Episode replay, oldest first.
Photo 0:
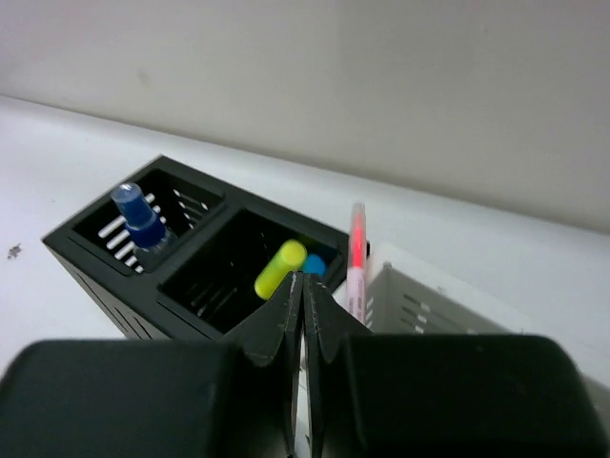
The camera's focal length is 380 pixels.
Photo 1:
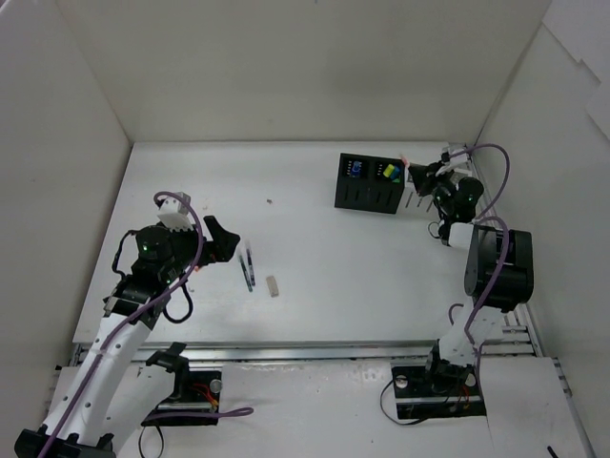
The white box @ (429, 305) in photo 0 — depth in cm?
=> 20.1
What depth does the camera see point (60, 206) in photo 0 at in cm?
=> 47.2
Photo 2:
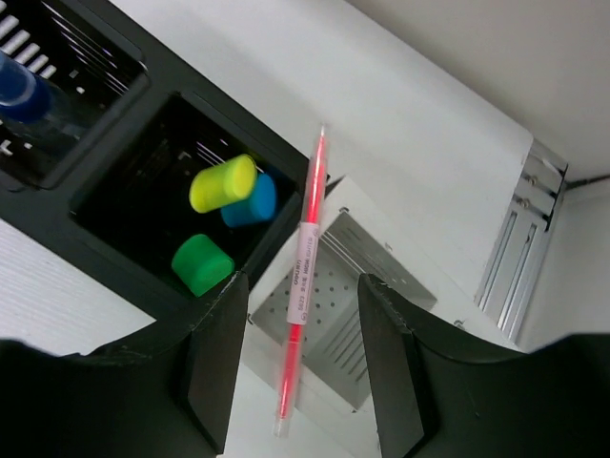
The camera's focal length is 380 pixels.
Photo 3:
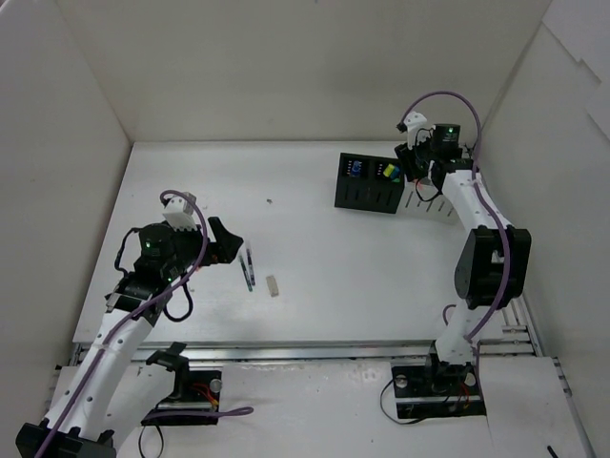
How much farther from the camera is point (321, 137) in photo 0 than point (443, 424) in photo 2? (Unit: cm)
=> 39.5
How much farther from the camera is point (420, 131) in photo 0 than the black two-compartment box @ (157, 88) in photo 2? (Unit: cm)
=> 22.0
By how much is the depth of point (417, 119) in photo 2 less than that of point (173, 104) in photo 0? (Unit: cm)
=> 16.9
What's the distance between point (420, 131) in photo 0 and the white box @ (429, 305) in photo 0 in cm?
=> 24.6
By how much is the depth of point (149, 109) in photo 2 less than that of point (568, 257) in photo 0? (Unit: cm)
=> 18.0
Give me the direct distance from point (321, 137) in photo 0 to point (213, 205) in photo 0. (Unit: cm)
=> 22.7
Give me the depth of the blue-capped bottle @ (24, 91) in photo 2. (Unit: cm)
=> 15.6
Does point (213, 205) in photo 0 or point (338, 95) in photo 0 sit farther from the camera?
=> point (338, 95) in photo 0
